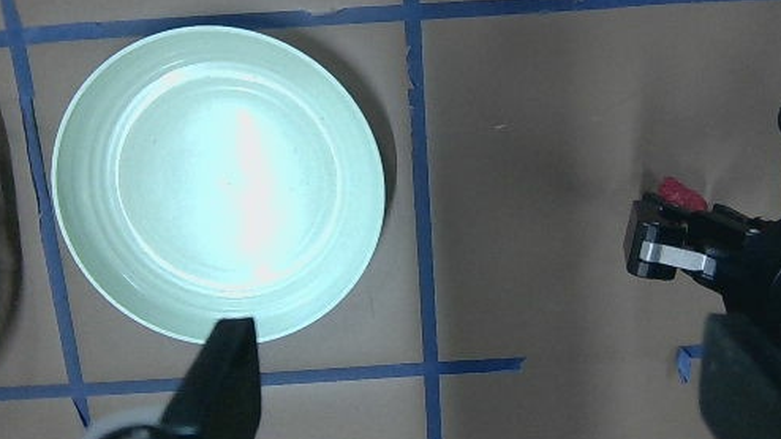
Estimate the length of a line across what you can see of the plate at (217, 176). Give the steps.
True span ≈ 19.8 cm
Opposite edges: (52, 184), (383, 184)
Apparent span = 383 - 52 = 331 px
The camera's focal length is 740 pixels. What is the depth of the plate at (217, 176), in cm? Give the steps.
Distance from the camera = focal length * true span / apparent span = 740 * 19.8 / 331 = 44.3 cm
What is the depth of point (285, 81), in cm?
44.0
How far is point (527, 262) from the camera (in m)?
0.48
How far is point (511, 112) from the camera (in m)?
0.46
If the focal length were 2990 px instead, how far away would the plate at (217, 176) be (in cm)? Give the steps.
Distance from the camera = focal length * true span / apparent span = 2990 * 19.8 / 331 = 178.9 cm
